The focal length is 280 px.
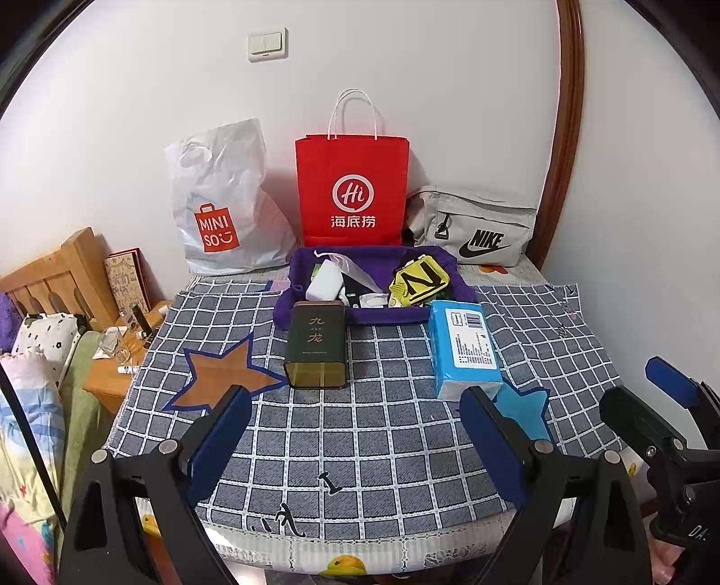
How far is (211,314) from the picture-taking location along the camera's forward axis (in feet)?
1.567

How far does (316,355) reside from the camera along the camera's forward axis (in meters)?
0.343

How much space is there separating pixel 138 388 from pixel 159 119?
632mm

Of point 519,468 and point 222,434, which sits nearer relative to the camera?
point 519,468

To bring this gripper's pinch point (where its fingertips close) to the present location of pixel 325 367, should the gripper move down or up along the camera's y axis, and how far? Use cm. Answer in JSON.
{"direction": "down", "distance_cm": 3.4}

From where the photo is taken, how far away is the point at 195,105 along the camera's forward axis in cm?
43.3

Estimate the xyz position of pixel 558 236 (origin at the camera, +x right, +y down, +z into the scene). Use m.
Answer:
(0.633, -0.239, 0.672)

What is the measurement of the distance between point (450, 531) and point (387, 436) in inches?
5.85

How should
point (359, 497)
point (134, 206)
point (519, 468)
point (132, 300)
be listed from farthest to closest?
point (132, 300) → point (134, 206) → point (359, 497) → point (519, 468)

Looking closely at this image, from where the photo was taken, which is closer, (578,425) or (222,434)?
(222,434)

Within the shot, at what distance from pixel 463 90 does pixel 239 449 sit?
33.24 inches

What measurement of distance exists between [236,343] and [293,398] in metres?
0.148

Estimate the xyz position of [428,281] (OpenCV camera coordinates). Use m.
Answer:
(0.132, -0.057, 0.491)

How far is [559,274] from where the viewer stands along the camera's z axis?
2.266 feet

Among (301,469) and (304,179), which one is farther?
(304,179)

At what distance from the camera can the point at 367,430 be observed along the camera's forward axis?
32.9 cm

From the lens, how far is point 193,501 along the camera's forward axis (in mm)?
56

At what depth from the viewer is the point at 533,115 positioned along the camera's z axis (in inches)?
19.68

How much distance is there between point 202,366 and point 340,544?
0.326m

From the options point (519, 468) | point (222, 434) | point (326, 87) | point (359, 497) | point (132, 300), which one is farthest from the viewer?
point (132, 300)

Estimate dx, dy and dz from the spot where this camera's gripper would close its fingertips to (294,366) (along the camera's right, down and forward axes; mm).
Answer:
(-77, 33, 210)

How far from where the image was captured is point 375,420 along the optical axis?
343mm

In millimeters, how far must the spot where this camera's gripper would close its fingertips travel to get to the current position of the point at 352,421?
235

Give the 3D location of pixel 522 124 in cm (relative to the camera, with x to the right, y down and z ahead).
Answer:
(45.6, -51.7, 52.3)

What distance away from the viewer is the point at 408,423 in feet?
1.111

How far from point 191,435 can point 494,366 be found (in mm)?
365

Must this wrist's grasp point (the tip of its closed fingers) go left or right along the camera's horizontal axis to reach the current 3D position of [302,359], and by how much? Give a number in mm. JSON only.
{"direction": "left", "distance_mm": 66}
